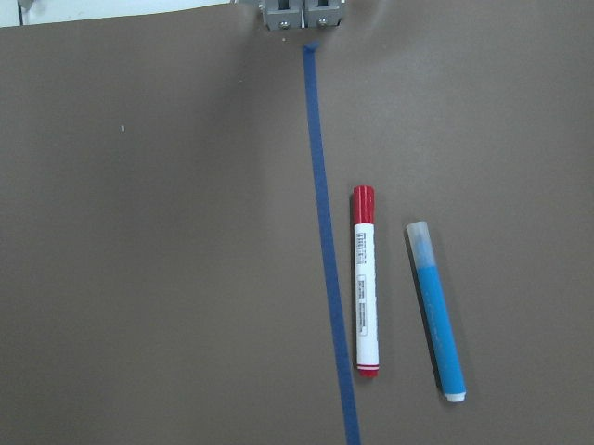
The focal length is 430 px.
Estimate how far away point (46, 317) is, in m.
0.332
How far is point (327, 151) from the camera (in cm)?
35.8
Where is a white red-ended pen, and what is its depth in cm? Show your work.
Location: (364, 201)
Endpoints: (362, 185), (368, 376)
Size in the image = sqrt((368 - 362)^2 + (376 - 185)^2) = 191 px
True size: about 14.2 cm
Distance = focal length * true size / size in the image = 430 * 14.2 / 191 = 32.0 cm
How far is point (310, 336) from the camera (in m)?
0.325
